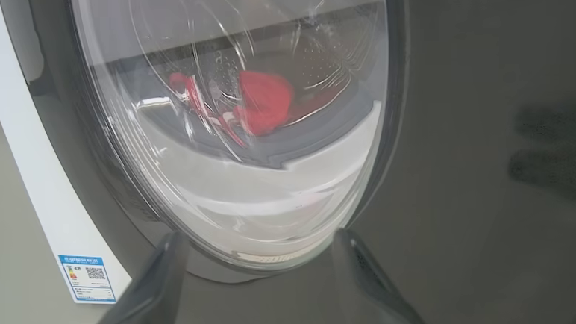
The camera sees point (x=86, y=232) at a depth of 50.8cm.
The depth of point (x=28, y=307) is 59.9cm.
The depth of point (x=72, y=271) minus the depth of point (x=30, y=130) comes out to 13.0cm.
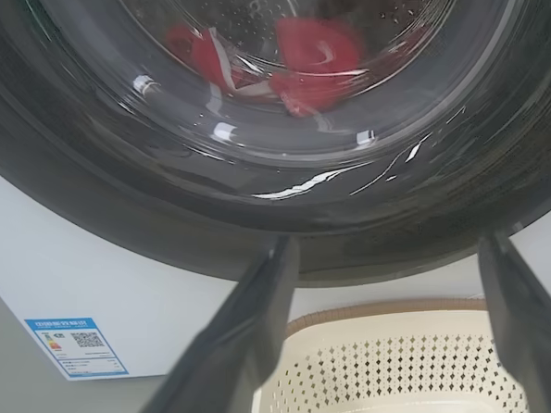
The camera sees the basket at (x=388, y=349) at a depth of 49.1cm.
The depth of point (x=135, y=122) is 36.0cm.
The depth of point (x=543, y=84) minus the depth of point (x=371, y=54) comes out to -12.4cm.
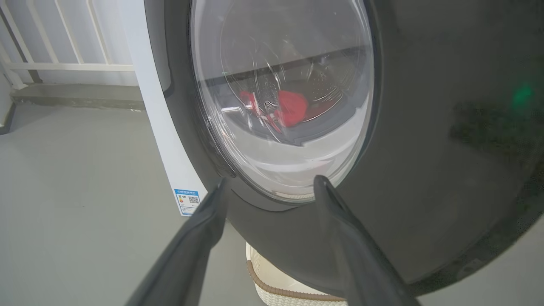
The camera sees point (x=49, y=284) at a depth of 49.9cm.
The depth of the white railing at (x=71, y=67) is 118.5cm.
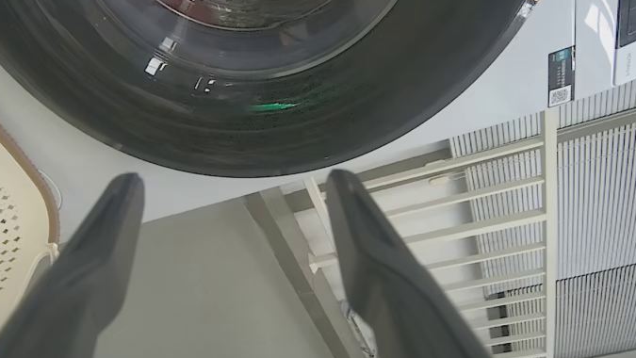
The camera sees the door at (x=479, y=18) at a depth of 39.4cm.
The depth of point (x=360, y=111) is 44.7cm.
